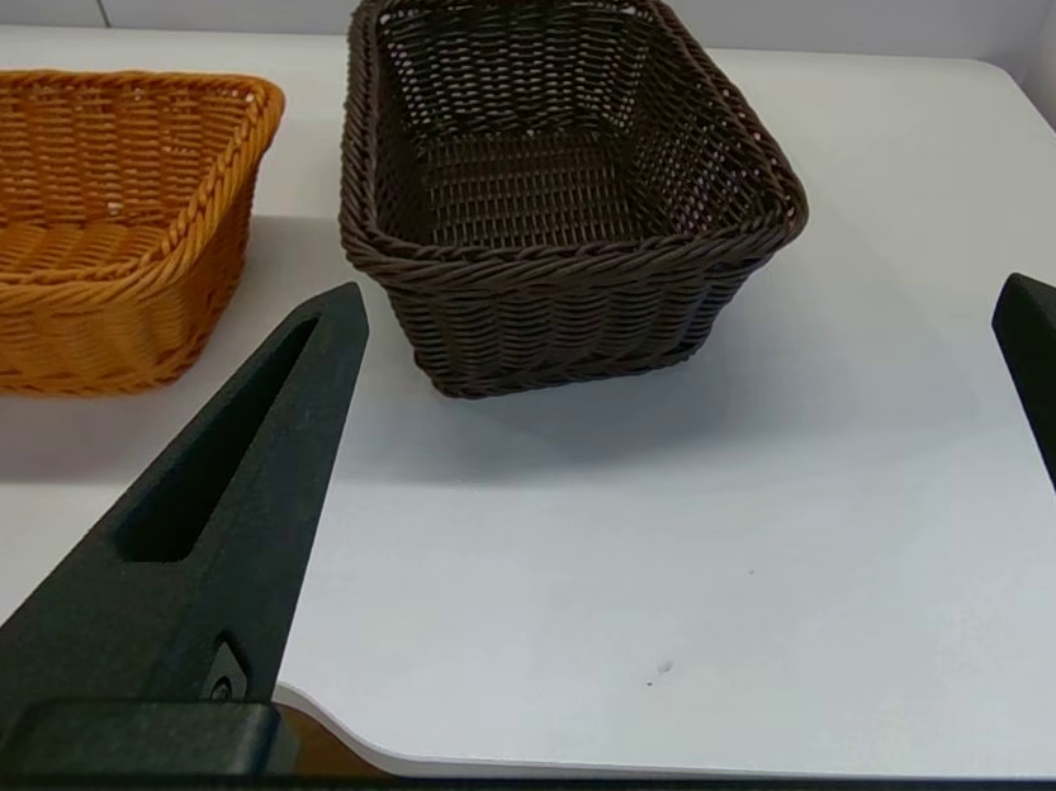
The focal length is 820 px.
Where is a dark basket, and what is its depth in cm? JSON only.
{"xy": [564, 184], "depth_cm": 53.2}
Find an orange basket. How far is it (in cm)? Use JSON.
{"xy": [6, 221], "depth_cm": 47.5}
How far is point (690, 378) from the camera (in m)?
0.402
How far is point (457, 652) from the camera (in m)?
0.287
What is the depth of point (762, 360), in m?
0.413
